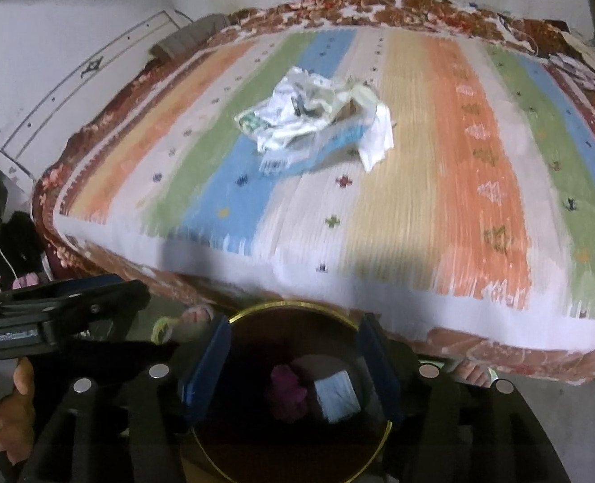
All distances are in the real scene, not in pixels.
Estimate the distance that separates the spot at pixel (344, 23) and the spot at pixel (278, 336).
0.984 m
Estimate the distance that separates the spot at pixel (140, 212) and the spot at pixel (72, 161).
0.515 m
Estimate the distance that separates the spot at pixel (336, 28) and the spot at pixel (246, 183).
0.742 m
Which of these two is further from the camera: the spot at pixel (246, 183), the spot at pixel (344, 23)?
the spot at pixel (344, 23)
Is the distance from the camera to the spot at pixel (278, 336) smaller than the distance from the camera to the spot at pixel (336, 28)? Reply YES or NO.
YES
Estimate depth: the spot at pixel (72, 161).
0.613 m
